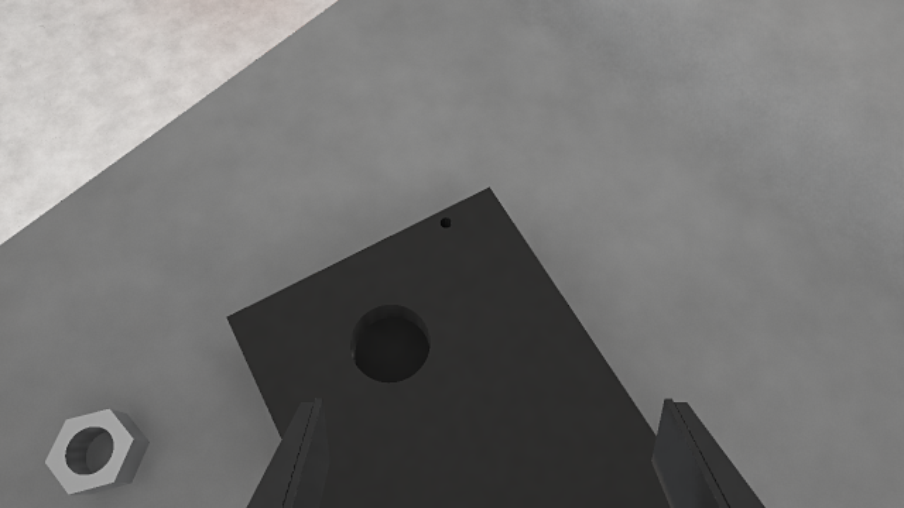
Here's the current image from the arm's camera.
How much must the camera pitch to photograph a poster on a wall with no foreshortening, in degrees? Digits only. 67
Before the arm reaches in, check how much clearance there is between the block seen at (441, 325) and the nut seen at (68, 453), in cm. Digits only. 7.0
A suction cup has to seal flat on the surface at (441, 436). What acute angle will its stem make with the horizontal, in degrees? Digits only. 90
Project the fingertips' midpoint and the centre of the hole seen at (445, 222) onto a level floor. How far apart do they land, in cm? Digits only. 13.7
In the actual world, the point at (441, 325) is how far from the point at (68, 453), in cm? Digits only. 20.8
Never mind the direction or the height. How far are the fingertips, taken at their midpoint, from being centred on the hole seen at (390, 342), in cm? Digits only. 7.2
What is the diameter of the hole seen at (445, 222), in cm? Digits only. 0.7
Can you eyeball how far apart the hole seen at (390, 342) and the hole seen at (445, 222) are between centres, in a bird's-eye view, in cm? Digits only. 7.8
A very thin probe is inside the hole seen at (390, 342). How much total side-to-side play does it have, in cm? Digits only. 4.3
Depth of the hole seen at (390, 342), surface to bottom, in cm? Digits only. 2.5
